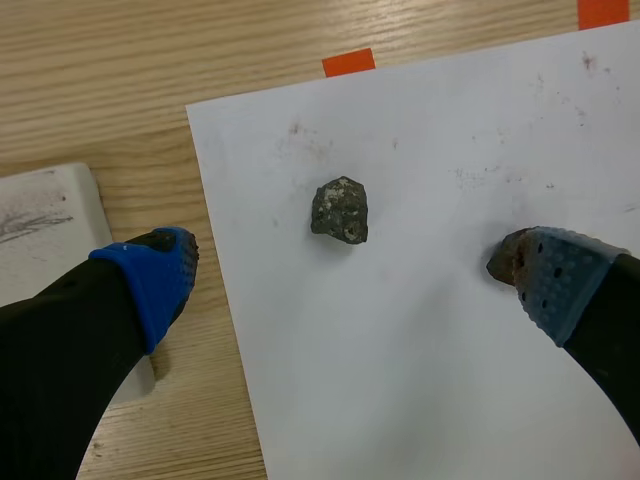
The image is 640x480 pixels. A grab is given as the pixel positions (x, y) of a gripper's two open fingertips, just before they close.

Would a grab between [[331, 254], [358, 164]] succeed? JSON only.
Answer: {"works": true}

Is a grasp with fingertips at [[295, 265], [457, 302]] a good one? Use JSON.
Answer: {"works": false, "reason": "misses"}

